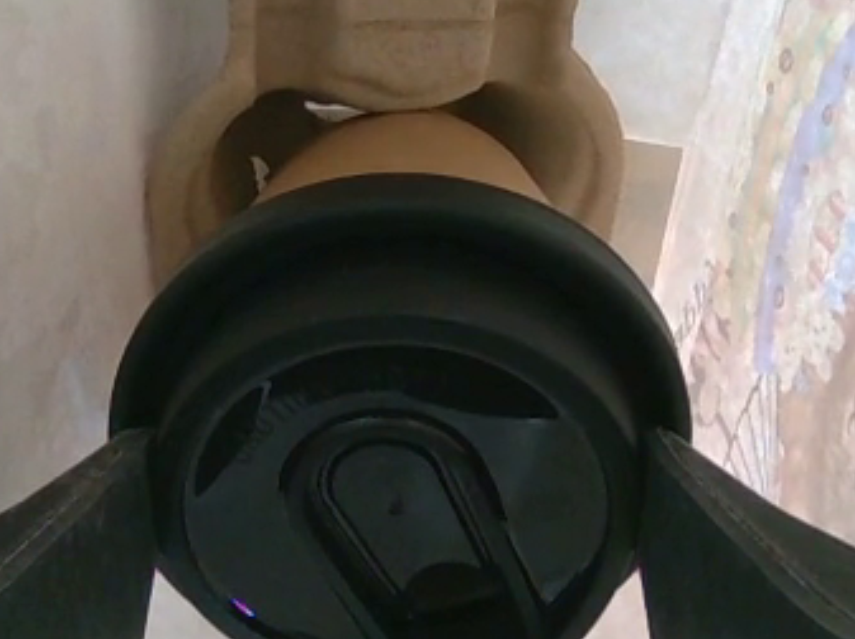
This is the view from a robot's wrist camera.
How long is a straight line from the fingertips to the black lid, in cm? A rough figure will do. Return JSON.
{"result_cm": 2}
